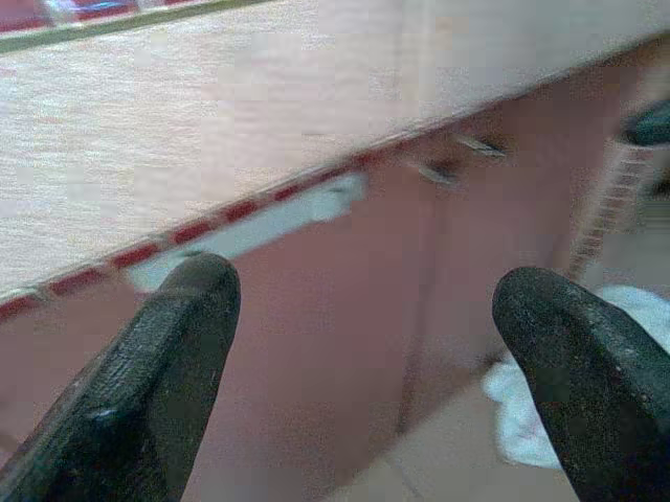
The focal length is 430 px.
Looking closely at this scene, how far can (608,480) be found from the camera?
2.60 inches

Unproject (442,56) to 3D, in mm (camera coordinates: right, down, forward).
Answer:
(47, -87, 190)

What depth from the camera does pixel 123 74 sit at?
124 mm

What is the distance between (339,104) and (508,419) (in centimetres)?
83.5

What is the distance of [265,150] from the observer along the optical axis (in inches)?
6.47

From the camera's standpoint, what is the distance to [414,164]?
11.88 inches

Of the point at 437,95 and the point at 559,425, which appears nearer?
the point at 559,425

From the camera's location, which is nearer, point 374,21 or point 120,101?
point 120,101

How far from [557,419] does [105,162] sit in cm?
14.2

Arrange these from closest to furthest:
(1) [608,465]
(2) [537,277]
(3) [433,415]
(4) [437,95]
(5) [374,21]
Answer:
1. (1) [608,465]
2. (2) [537,277]
3. (5) [374,21]
4. (4) [437,95]
5. (3) [433,415]

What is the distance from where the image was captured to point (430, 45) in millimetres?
182

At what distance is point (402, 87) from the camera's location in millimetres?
188

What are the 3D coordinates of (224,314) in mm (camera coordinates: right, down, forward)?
(-25, 14, 92)

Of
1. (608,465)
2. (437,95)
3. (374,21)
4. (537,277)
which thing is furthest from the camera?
(437,95)

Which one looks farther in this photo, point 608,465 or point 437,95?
point 437,95

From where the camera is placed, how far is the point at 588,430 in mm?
70

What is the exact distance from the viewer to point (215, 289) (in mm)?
85

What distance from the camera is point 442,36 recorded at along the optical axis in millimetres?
182

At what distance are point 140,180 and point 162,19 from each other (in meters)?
0.051

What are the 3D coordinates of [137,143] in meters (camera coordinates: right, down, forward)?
(-0.065, -0.034, 0.136)

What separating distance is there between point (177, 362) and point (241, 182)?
112 millimetres

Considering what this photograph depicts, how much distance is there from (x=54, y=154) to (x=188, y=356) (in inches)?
3.68

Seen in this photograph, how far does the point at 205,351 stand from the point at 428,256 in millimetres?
361
